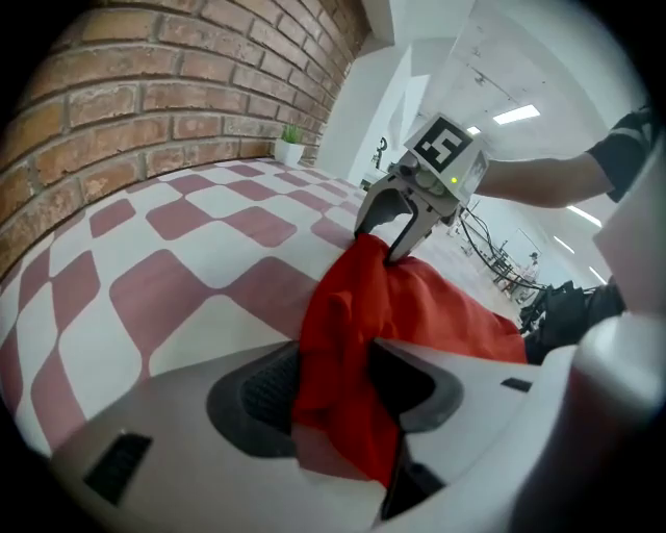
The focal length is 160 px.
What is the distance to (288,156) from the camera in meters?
0.404

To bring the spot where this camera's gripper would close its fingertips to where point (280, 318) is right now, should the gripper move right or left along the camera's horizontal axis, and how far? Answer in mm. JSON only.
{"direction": "left", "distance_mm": 50}

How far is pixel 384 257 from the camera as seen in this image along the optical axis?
19.9cm

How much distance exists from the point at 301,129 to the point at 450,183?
1.966 feet

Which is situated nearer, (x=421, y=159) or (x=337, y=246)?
(x=421, y=159)

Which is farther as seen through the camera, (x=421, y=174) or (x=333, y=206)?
(x=333, y=206)

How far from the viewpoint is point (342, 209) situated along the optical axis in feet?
1.047

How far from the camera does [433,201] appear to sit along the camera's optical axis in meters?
0.165

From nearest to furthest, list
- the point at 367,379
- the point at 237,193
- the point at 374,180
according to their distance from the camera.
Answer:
1. the point at 367,379
2. the point at 237,193
3. the point at 374,180

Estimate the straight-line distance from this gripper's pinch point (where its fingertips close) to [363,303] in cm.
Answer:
2.9

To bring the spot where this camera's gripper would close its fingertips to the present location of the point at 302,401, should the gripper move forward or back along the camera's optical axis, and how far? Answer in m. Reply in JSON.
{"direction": "back", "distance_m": 0.035}

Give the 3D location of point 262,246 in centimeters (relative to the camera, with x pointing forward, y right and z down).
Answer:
(16.4, -7.7, -2.1)

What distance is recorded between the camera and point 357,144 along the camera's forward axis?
2.006 feet

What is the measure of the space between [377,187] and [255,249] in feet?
0.612

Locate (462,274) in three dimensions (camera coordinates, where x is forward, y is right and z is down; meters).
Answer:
(0.356, 0.351, 0.025)

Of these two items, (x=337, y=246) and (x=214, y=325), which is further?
(x=337, y=246)

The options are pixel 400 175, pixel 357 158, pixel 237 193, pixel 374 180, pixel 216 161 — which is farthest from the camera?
pixel 374 180

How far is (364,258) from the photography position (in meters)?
0.154

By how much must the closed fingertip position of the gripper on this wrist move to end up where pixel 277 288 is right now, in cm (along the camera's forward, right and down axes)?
(2.6, -5.8, -3.2)

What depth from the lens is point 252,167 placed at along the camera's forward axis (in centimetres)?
32.6

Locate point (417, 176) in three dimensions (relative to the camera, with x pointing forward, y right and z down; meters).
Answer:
(0.165, 0.104, -0.109)

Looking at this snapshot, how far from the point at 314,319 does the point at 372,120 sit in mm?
811

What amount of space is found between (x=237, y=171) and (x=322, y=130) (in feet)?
1.777

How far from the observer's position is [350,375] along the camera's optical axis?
0.083 metres

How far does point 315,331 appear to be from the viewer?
0.104 metres

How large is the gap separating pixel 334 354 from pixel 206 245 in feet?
0.515

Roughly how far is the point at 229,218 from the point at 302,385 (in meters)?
0.197
